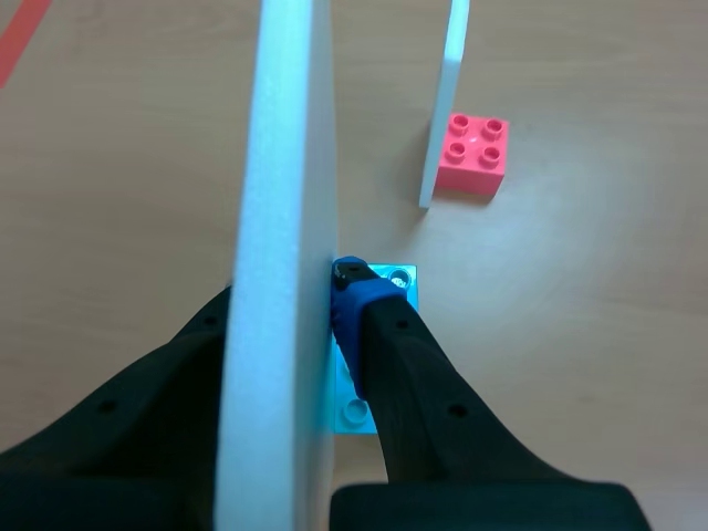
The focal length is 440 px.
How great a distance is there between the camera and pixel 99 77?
10.49 inches

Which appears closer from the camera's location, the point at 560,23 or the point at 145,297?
the point at 145,297

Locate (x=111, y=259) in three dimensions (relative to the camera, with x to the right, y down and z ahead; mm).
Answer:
(-129, -2, 221)

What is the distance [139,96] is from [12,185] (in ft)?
0.283

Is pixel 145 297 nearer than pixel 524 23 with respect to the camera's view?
Yes

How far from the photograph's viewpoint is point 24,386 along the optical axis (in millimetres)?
198

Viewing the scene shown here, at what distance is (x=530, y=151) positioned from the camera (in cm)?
23.6

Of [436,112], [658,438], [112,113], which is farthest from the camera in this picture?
[112,113]

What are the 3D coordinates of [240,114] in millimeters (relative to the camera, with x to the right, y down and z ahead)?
(-71, -88, 253)

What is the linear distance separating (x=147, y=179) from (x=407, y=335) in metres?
0.206

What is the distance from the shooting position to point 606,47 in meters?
0.266

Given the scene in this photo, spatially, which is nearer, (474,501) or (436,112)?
(474,501)

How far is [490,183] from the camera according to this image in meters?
0.216

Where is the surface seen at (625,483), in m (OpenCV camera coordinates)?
(0.111, 0.092, 0.179)

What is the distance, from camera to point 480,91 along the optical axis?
25.5 cm

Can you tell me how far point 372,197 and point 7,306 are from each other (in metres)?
0.192

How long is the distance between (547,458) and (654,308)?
9.2 cm

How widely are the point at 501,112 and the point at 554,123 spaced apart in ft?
0.099

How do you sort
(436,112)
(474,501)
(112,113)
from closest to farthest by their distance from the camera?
(474,501) → (436,112) → (112,113)

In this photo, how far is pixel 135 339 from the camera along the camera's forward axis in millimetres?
206

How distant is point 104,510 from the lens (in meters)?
0.044

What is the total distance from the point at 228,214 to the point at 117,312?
0.073 metres

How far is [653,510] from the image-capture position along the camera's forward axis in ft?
0.573
